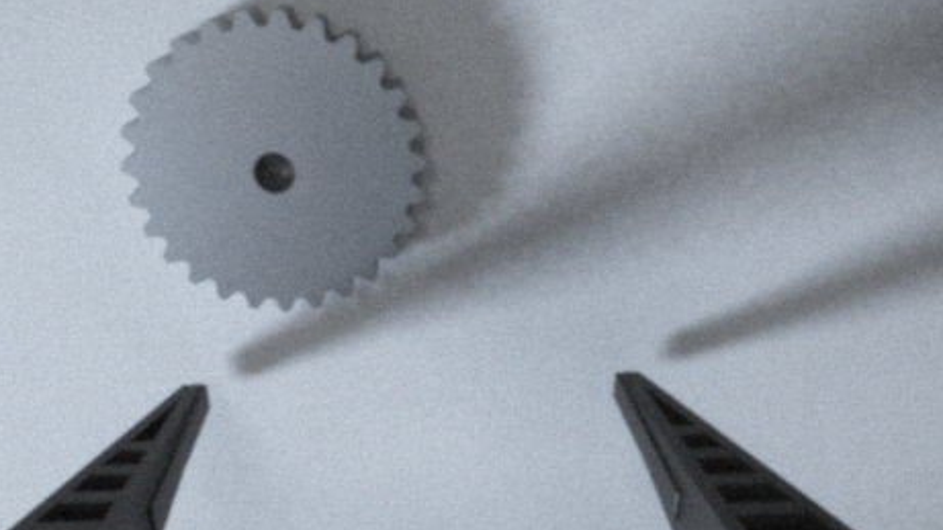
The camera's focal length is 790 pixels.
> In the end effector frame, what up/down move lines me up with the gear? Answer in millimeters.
Up by 57 millimetres
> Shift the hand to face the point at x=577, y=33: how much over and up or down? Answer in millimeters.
Right by 30 millimetres, up by 69 millimetres
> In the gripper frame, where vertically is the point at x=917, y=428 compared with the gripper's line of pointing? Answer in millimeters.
Down by 15 millimetres
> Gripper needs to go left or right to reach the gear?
Left
